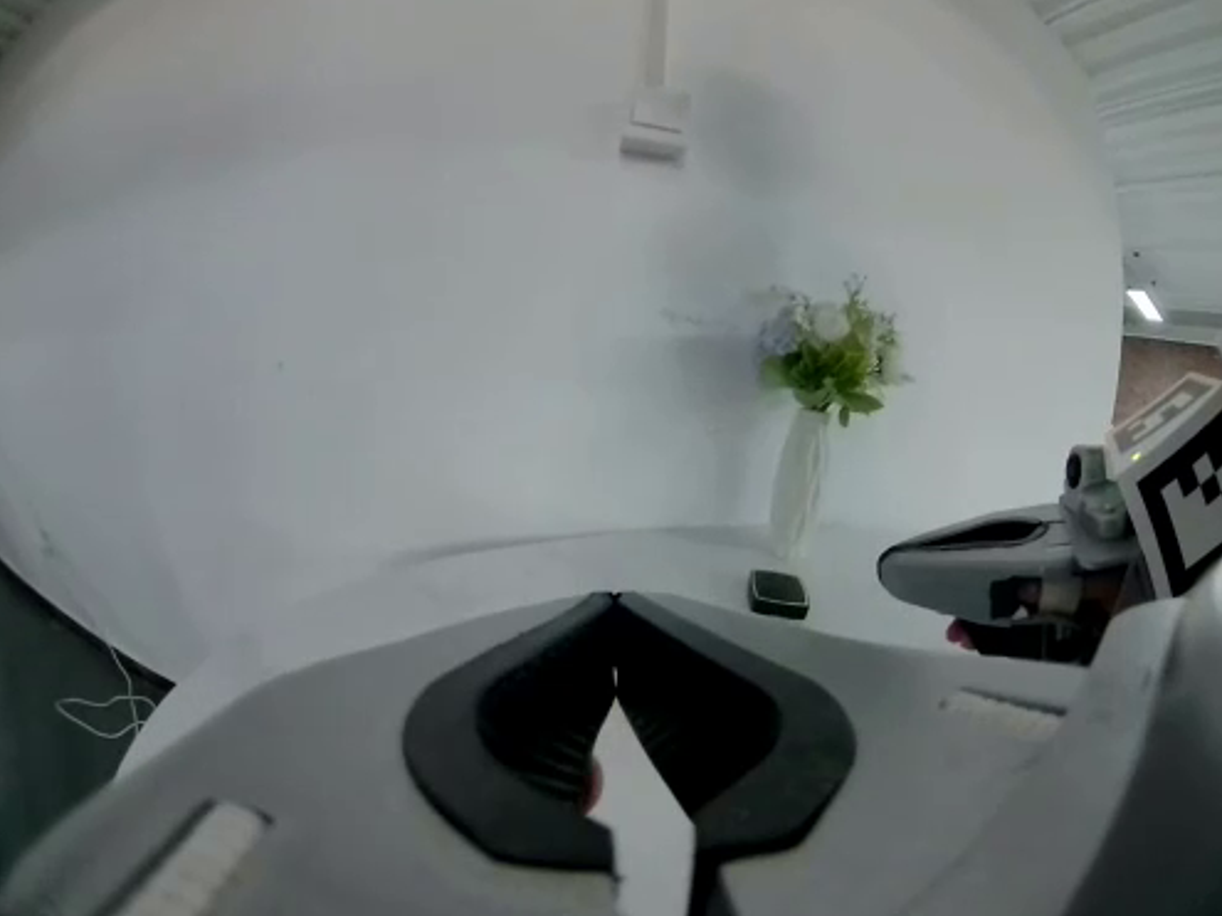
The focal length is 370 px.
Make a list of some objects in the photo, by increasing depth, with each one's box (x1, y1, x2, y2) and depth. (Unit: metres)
small black square device: [748, 570, 810, 620], 0.373 m
green and white bouquet: [758, 277, 911, 427], 0.403 m
white vase: [770, 407, 832, 560], 0.450 m

